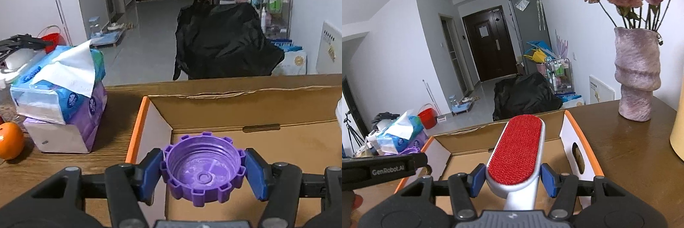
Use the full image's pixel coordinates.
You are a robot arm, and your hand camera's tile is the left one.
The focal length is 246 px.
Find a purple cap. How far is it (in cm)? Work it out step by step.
Position in the image: (204, 173)
Endpoints: (162, 175), (243, 164)
Size in pixels = √((243 - 162)² + (175 - 164)²) = 82 px
True size ≈ 4.5 cm
Distance from the camera = focal length × true size / size in pixels = 246 × 4.5 / 82 = 13.5 cm
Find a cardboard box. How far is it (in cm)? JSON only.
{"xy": [291, 101], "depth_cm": 34.0}
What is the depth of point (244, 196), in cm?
26.7
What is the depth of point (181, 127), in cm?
35.5
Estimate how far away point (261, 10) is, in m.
1.784
